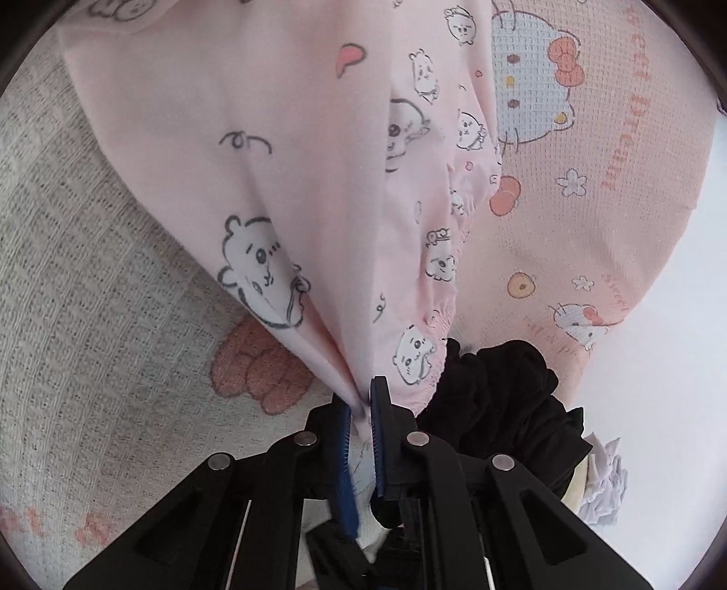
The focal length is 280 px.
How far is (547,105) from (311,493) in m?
0.362

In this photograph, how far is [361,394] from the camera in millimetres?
105

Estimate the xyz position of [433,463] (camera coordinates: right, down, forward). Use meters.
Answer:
(0.020, 0.042, 0.065)

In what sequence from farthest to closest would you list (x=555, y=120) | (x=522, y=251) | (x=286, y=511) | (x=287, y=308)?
(x=522, y=251)
(x=555, y=120)
(x=287, y=308)
(x=286, y=511)

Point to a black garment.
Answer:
(500, 400)

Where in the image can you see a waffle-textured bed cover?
[590, 190]

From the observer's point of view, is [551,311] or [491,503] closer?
[491,503]

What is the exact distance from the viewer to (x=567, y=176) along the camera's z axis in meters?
0.259

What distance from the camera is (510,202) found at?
310 millimetres

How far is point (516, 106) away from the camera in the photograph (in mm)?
200

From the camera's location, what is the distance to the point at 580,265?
37.2 cm

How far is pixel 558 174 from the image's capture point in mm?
263

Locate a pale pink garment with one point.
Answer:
(295,149)

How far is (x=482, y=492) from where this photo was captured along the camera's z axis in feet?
0.202

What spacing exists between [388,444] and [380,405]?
0.060 ft

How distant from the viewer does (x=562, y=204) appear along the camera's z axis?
0.975ft

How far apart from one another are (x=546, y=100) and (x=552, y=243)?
0.777 feet

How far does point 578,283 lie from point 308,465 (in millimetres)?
534

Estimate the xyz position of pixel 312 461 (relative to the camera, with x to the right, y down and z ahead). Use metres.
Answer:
(-0.014, 0.046, 0.073)

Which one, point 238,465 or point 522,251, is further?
point 522,251
